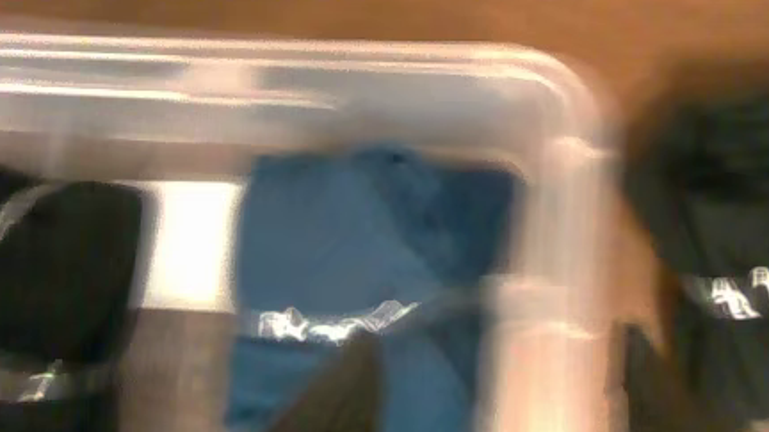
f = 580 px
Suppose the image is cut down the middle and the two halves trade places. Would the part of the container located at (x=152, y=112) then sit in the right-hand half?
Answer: Yes.
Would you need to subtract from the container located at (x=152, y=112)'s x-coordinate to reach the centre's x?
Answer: No.
